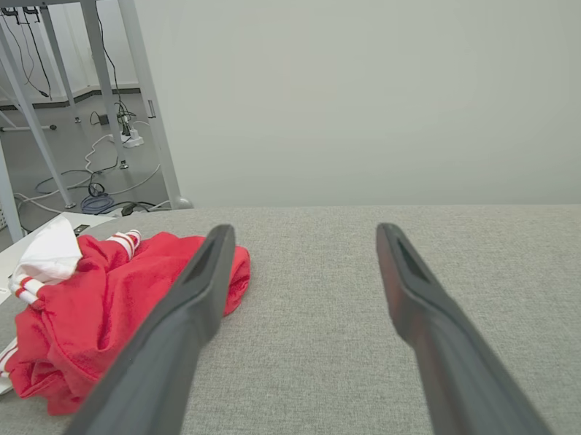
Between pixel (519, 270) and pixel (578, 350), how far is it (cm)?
9.1 centimetres

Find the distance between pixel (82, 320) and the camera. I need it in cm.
21.6 centimetres

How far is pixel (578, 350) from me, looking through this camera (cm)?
25.7 centimetres

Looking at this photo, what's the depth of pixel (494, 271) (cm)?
33.7 centimetres

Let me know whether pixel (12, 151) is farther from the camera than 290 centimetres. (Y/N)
N

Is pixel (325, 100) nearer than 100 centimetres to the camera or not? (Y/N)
Y

